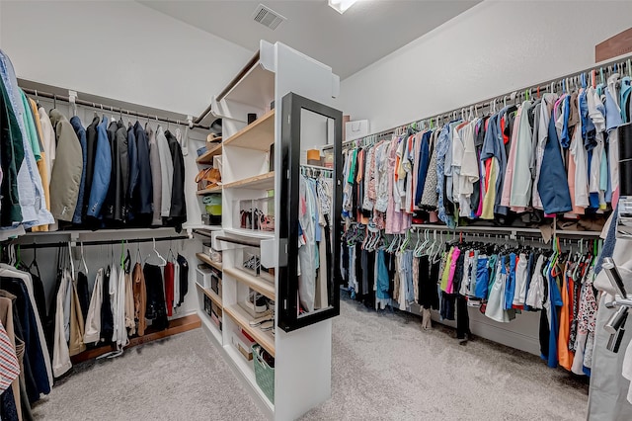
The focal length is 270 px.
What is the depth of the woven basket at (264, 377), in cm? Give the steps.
Opposite edges: (255, 344), (273, 403)
Physical span ≈ 35.2 cm
Span in the image = sqrt((273 - 255)^2 + (403 - 344)^2) = 62 px
Depth = focal length * physical span / span in the image = 270 * 35.2 / 62 = 153.3 cm
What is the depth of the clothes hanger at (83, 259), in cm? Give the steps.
Opposite edges: (80, 242), (86, 275)
Physical span ≈ 27.2 cm
Span in the image = sqrt((86 - 80)^2 + (275 - 242)^2) = 34 px
Depth = focal length * physical span / span in the image = 270 * 27.2 / 34 = 216.0 cm
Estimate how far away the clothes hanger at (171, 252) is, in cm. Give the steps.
Opposite edges: (172, 240), (171, 261)
Physical span ≈ 21.5 cm
Span in the image = sqrt((172 - 171)^2 + (261 - 240)^2) = 21 px
Depth = focal length * physical span / span in the image = 270 * 21.5 / 21 = 276.4 cm
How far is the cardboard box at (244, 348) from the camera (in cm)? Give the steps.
Opposite edges: (231, 336), (252, 358)
Physical span ≈ 22.5 cm
Span in the image = sqrt((252 - 231)^2 + (358 - 336)^2) = 30 px
Depth = focal length * physical span / span in the image = 270 * 22.5 / 30 = 202.5 cm
